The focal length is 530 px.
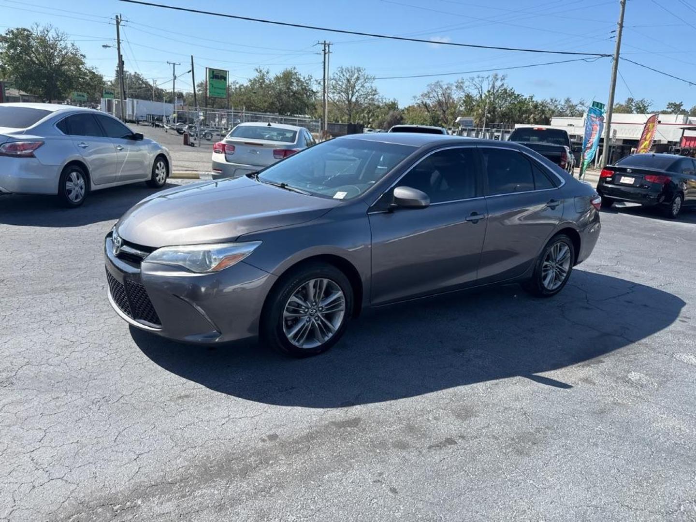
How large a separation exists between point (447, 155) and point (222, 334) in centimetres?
260

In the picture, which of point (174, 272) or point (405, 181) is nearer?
point (174, 272)

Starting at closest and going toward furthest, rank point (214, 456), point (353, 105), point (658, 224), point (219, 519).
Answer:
point (219, 519), point (214, 456), point (658, 224), point (353, 105)

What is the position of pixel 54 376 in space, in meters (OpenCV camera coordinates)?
(-1.95, 0.77, 3.55)

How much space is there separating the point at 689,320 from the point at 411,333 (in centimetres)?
321

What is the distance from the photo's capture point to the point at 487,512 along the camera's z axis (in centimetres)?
260

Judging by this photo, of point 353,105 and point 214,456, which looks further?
point 353,105

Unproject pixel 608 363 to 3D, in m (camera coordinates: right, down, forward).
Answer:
(2.17, 0.86, 4.43)

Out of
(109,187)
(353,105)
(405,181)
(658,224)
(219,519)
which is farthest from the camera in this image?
(353,105)

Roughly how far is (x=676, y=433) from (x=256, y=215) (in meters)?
3.16

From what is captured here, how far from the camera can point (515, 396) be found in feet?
12.4

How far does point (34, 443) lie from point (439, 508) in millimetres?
2156

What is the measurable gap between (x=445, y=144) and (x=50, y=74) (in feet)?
225

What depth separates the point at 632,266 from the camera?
7855 mm

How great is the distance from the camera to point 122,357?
386 cm

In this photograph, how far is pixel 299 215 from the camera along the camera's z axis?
385 cm

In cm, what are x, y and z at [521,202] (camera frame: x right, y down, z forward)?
(171, -58, 526)

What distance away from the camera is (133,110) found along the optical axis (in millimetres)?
67250

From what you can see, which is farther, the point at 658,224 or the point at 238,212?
the point at 658,224

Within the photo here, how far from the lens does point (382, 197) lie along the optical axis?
423 centimetres

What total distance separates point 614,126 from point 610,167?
1713 inches

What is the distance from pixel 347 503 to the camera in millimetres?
2586

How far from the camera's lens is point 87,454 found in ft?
9.21
